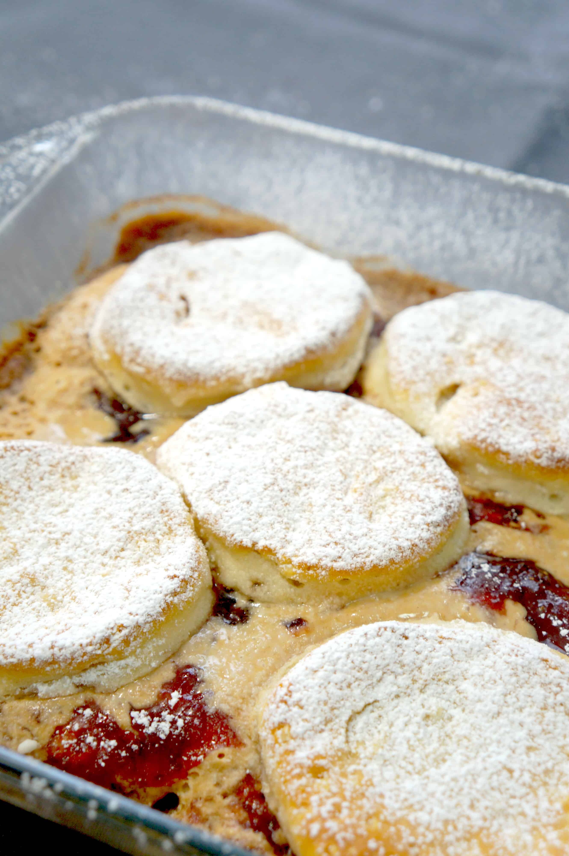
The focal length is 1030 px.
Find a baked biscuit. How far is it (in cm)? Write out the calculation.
Pixel: (316, 496)
Edges: (159, 457), (467, 532)
Size in the image = sqrt((467 - 159)^2 + (532 - 457)^2) = 317 px
Physical size: about 7.3 cm
Distance from the camera = focal length * physical size / size in the image = 1030 * 7.3 / 317 = 23.7 cm
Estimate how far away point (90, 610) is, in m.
0.215
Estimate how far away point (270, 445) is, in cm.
24.5
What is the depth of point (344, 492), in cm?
23.8
